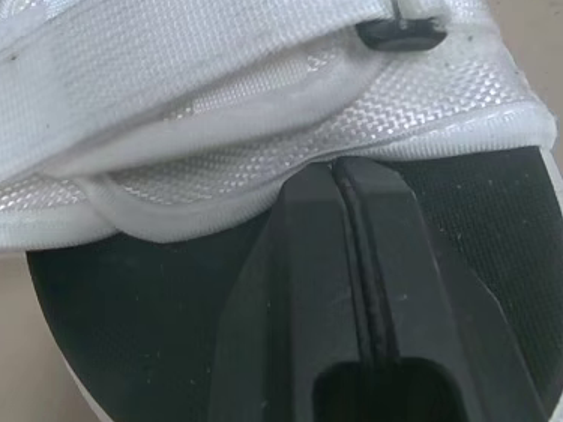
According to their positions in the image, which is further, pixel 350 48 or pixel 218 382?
pixel 350 48

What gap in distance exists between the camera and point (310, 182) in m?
0.083

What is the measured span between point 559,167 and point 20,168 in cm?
8.9

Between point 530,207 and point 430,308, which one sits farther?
point 530,207

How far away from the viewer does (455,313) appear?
0.062 m

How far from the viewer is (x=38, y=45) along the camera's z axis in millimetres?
94

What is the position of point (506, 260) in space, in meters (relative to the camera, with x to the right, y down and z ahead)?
(0.034, 0.007, 0.090)

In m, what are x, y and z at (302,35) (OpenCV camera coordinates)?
(0.003, -0.026, 0.084)

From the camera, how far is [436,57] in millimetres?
91

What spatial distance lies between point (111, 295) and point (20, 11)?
0.051 meters

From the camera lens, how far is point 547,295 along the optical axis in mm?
90

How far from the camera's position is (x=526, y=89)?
0.096m

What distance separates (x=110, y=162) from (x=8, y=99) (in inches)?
0.79

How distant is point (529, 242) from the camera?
9.2 centimetres

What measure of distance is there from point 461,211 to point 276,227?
0.032 meters

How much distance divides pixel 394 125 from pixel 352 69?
0.011 metres

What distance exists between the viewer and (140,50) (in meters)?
0.088

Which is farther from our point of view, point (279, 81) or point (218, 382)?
point (279, 81)

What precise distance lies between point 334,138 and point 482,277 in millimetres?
30

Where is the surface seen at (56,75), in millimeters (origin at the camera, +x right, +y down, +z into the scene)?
(-36, -21, 92)

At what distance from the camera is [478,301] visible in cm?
6.5
